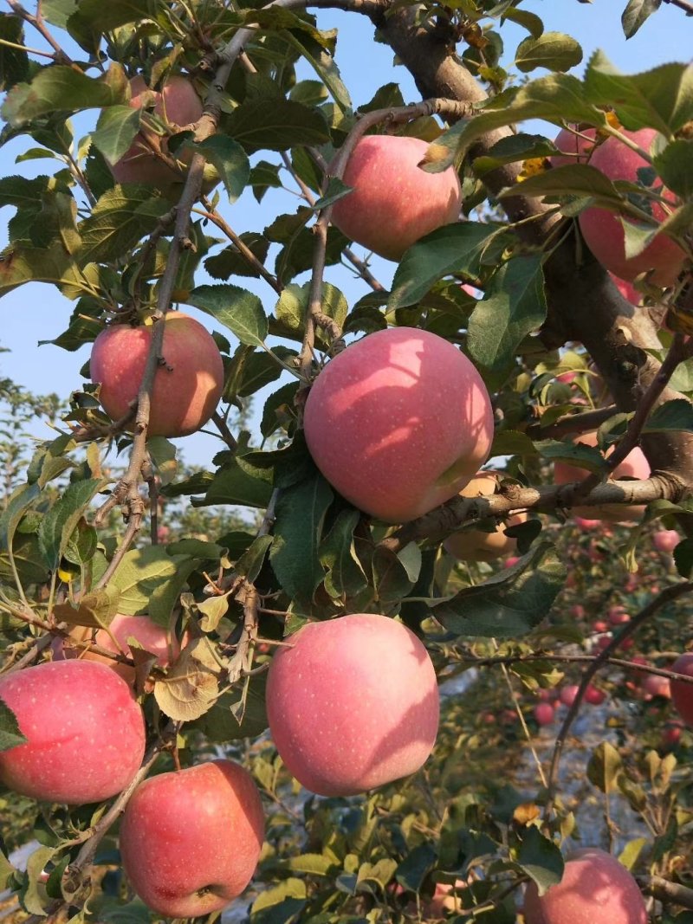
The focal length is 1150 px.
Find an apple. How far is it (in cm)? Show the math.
Position in the image: (399, 423)
Edges: (365, 512), (432, 334)
Size in the image = sqrt((432 - 365)^2 + (512 - 334)^2) = 190 px
Actual size ≈ 8.4 cm
Distance from the camera = focal length * actual size / size in the image = 1150 * 8.4 / 190 = 50.8 cm
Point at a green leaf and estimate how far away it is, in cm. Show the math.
Position in the image: (301, 535)
Edges: (292, 596), (312, 474)
Size in the image = sqrt((312 - 292)^2 + (596 - 474)^2) = 124 px
Actual size ≈ 5.5 cm
Distance from the camera = focal length * actual size / size in the image = 1150 * 5.5 / 124 = 51.0 cm
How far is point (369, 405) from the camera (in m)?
0.51
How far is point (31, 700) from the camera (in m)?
0.50
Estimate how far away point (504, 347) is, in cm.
52.5
